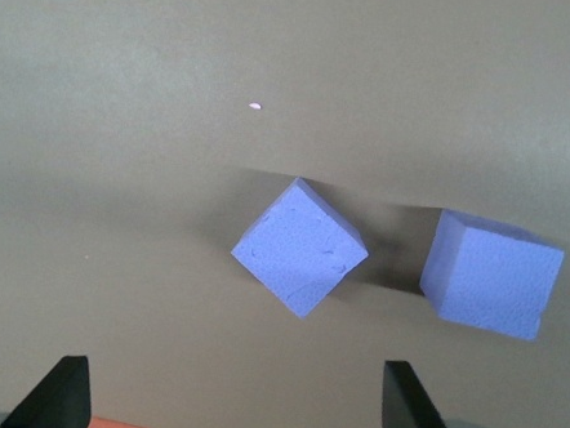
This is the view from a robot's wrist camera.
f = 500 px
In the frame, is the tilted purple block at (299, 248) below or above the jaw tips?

above

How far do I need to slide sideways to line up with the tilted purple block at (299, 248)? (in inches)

right by 1in

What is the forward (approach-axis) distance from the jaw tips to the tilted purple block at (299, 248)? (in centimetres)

approx. 14cm

